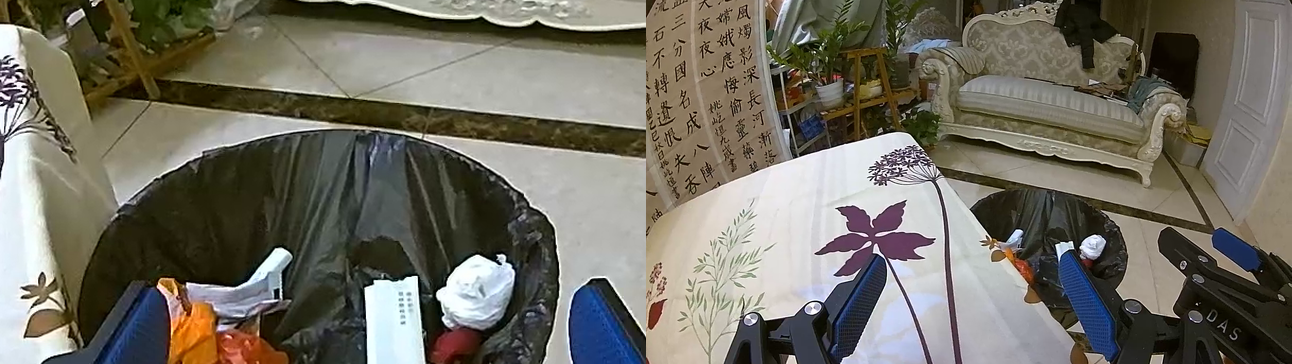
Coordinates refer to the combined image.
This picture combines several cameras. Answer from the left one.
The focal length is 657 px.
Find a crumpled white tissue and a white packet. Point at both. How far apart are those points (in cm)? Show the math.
Crumpled white tissue: at (474, 286), depth ≈ 37.4 cm
White packet: at (395, 345), depth ≈ 37.2 cm
Offset in the image plane ≈ 5.8 cm
Depth offset = 37.4 - 37.2 = 0.2 cm
Total distance = √(offset in the image plane² + depth offset²) = √(5.8² + 0.2²) = 5.8 cm
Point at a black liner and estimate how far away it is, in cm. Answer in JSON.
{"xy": [507, 224], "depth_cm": 39.7}
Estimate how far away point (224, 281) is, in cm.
46.9
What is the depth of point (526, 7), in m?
1.564
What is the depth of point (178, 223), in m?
0.442
